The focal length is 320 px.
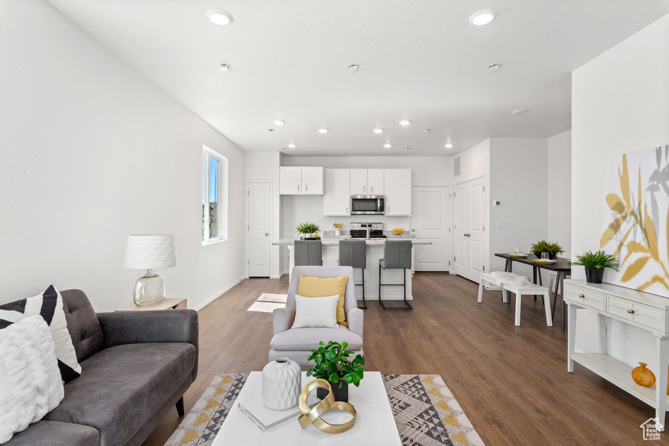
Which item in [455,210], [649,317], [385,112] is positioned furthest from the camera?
[455,210]

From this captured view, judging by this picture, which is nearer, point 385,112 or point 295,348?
point 295,348

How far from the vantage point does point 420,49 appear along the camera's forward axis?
2.68 m

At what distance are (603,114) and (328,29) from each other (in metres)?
2.37

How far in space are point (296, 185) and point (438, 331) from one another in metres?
4.19

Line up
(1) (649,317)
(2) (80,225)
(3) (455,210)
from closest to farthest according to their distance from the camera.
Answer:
1. (1) (649,317)
2. (2) (80,225)
3. (3) (455,210)

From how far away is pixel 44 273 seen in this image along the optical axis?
2.09m

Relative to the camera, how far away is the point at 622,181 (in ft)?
8.25

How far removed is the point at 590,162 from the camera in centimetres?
284

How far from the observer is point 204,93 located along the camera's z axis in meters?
3.57

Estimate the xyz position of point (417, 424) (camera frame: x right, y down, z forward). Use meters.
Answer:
(0.51, 1.24, 1.99)

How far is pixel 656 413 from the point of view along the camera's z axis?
1.98m

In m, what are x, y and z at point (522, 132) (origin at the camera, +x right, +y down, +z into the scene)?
(3.05, -1.47, 5.23)

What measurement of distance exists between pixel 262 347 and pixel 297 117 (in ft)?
9.80

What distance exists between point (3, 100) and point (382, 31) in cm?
242

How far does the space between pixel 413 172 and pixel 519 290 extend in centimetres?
394

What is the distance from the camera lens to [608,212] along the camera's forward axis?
2652mm

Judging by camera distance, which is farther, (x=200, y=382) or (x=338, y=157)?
(x=338, y=157)

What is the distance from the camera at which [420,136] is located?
5613 millimetres

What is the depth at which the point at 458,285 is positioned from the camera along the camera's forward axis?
242 inches

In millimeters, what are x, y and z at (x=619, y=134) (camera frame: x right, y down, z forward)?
(2261, -701, 2568)

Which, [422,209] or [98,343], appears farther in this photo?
[422,209]

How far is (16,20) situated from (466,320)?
481 cm
